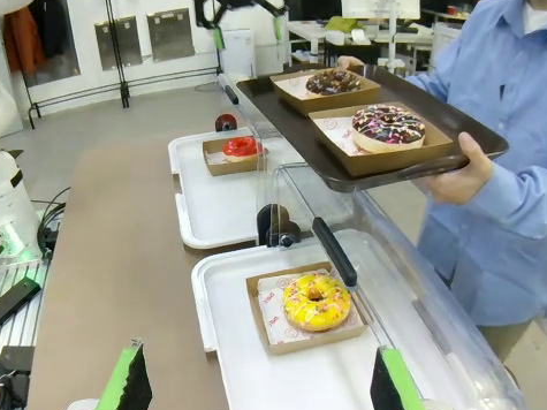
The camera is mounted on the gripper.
Who's farther from the camera here, point [167, 10] or point [504, 242]? point [167, 10]
Looking at this photo, what's the depth of point [361, 28]? Measure in centimetres. 295.8 cm
Compared to point [150, 361], how much farther from the lens is point [219, 122]? Measure in centimetres. 60.8 cm
